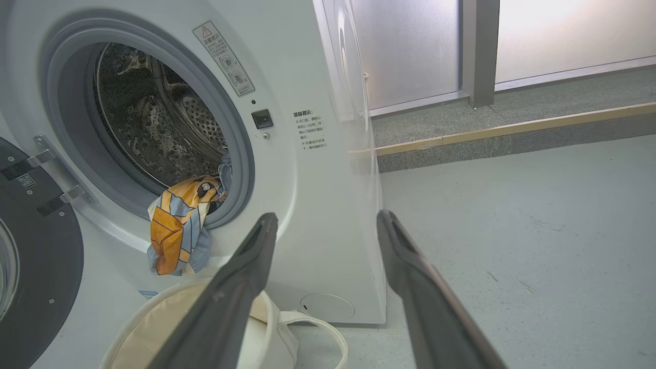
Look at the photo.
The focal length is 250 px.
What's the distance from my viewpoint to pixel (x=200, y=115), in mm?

712 mm

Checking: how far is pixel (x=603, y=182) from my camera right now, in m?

0.723 m

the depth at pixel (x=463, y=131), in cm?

93.8 cm

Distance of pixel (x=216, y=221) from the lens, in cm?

43.9 cm

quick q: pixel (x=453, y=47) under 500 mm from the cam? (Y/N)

N

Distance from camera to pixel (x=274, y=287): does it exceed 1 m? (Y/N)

N

